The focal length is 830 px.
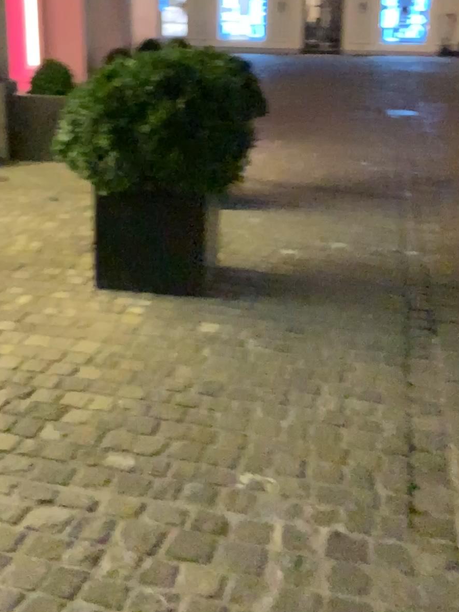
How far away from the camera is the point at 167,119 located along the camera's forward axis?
326 cm

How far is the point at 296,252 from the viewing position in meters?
4.30

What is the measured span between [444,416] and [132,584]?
1.24m

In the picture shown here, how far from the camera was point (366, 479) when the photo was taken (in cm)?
234

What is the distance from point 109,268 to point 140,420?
1.22 metres

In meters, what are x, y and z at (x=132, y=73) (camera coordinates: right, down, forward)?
(-0.40, -0.96, 3.40)

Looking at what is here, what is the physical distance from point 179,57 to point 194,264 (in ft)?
2.93

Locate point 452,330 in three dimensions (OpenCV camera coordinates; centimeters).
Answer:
(90, 10, 337)

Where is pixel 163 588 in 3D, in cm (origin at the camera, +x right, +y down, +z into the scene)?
(-14, 61, 187)

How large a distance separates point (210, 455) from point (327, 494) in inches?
14.2

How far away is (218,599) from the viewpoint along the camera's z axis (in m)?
1.85

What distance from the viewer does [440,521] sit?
7.11 ft

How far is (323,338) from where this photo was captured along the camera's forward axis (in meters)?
3.28

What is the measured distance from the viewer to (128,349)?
3071 mm

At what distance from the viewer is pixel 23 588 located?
1848 mm

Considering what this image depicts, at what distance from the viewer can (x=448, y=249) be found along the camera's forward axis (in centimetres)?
439
